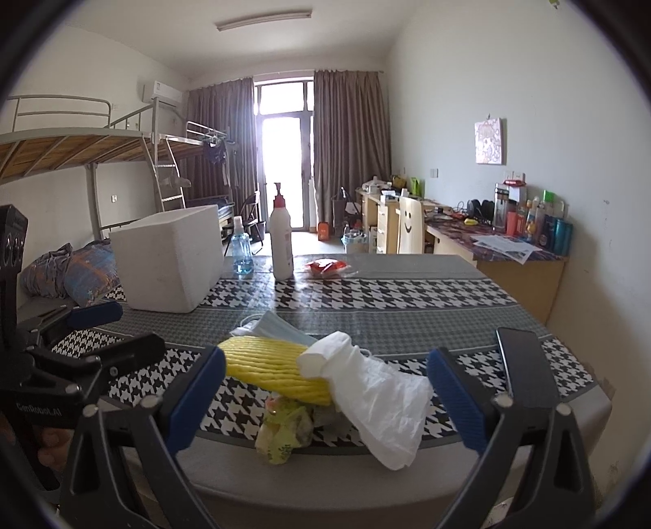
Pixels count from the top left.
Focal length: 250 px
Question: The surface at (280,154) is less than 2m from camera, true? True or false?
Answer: false

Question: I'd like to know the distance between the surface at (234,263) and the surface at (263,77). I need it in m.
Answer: 4.06m

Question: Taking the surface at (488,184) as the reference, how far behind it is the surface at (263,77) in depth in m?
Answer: 1.70m

